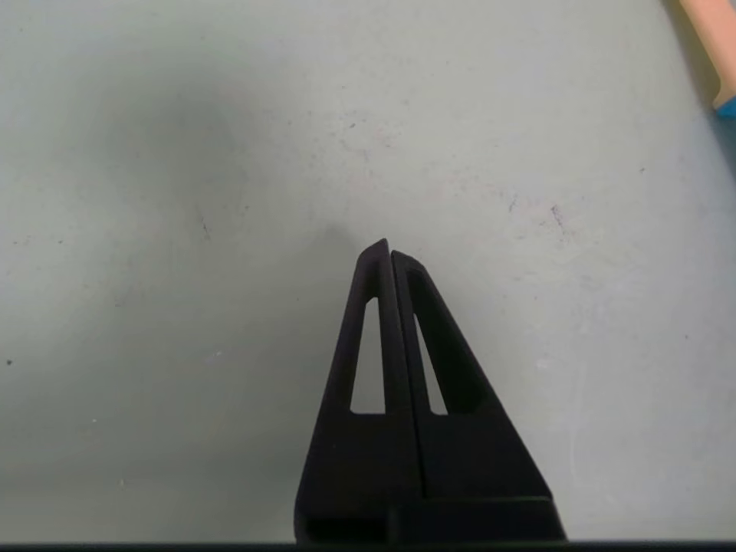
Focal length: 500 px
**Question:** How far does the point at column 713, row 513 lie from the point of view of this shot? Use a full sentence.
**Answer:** The point at column 713, row 513 lies at roughly 153 millimetres from the camera.

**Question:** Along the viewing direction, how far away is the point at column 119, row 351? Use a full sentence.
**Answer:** The depth of the point at column 119, row 351 is 156 millimetres.

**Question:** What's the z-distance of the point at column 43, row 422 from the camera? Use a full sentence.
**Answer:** From the viewpoint of this photo, the point at column 43, row 422 is 155 millimetres away.

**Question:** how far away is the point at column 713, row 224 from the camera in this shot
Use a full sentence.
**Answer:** The point at column 713, row 224 lies at roughly 157 millimetres from the camera.

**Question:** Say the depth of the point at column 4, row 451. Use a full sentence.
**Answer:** From the viewpoint of this photo, the point at column 4, row 451 is 154 millimetres away.

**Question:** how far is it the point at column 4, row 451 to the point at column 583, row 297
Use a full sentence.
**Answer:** The point at column 583, row 297 lies at a distance from the point at column 4, row 451 of about 192 millimetres.

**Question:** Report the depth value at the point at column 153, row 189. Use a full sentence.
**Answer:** The distance between the lens and the point at column 153, row 189 is 158 millimetres.

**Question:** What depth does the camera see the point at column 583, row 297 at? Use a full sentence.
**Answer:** Looking through the camera, the point at column 583, row 297 is about 156 millimetres away.

